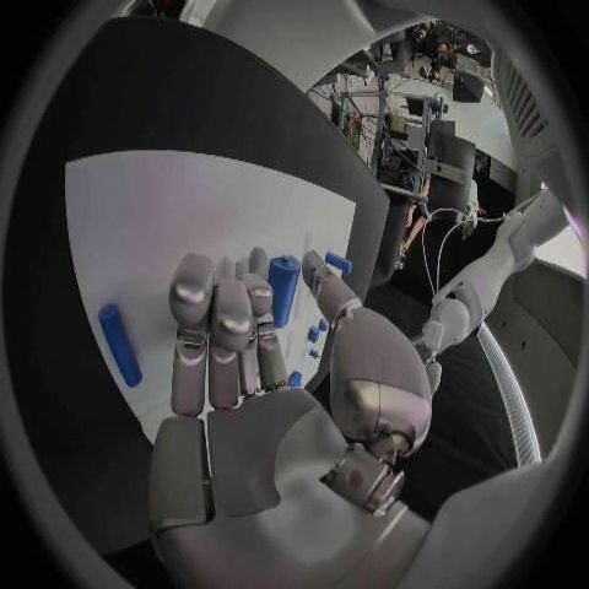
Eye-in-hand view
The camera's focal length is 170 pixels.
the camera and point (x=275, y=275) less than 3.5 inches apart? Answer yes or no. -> no
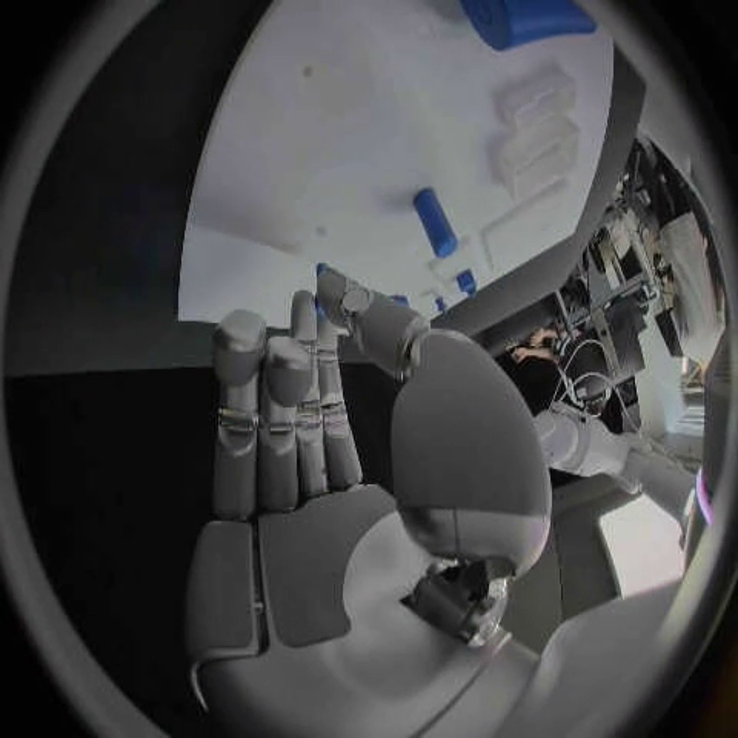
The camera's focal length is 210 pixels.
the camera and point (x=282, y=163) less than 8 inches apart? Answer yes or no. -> yes
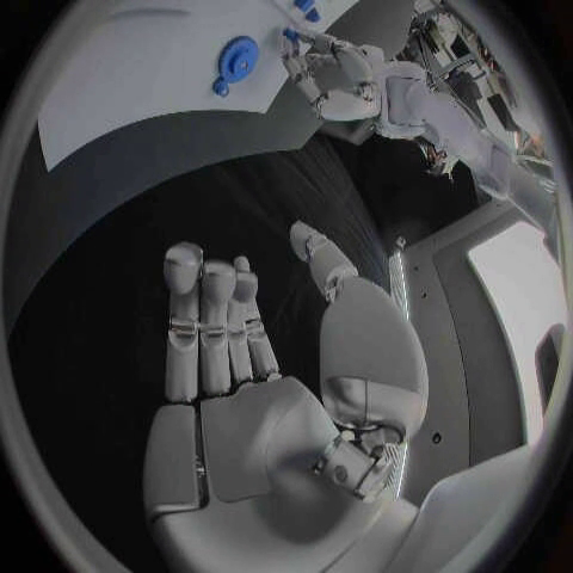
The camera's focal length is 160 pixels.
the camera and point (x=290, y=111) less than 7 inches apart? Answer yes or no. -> no
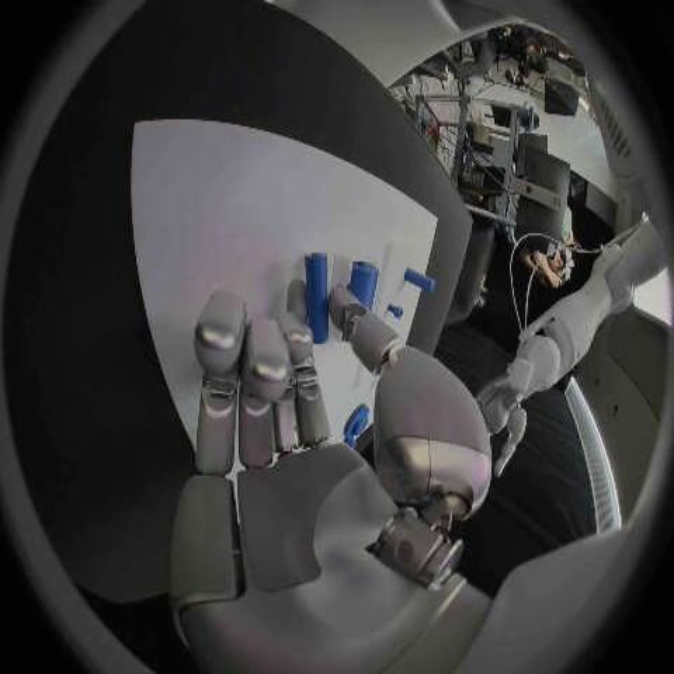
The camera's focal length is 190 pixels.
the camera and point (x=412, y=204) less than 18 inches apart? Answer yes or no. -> yes
